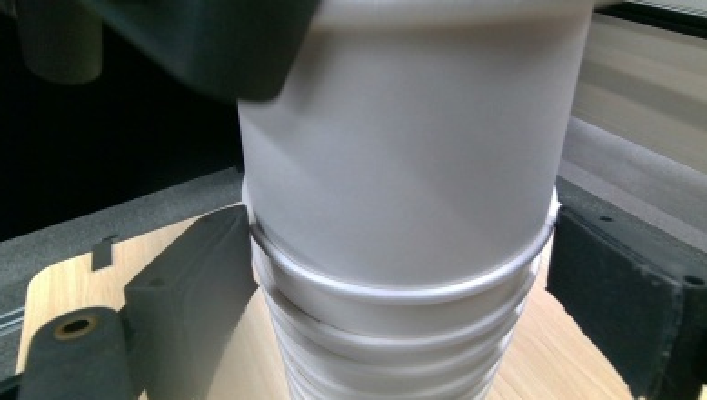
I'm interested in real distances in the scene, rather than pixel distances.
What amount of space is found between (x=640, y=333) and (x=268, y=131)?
0.08m

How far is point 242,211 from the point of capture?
89mm

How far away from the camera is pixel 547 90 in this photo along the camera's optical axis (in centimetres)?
6.3

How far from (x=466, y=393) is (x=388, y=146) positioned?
81 mm

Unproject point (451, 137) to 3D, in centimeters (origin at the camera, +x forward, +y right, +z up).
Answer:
(6.1, 1.5, 1.0)

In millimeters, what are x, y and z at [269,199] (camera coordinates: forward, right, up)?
(79, -16, 0)

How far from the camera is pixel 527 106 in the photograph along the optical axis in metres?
0.06

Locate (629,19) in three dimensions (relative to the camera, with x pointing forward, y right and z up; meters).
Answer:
(1.049, 0.751, 0.492)

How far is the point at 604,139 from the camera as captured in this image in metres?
1.81

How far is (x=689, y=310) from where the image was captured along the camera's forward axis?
0.06 m

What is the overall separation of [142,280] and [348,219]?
3.6 centimetres

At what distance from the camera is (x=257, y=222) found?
3.51 inches

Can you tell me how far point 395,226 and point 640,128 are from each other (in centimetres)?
161.5

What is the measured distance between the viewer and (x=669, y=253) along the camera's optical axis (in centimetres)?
7.1

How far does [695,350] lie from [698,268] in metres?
0.01

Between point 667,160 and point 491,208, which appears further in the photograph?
point 667,160

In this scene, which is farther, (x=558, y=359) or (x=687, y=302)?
(x=558, y=359)

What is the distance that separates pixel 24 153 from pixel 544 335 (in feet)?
5.00

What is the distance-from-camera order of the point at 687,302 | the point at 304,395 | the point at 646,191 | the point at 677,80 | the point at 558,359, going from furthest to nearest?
the point at 646,191
the point at 677,80
the point at 558,359
the point at 304,395
the point at 687,302

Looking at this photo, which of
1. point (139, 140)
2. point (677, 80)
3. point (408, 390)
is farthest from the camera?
point (139, 140)

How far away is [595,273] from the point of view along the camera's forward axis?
8.0 cm

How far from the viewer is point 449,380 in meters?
0.10
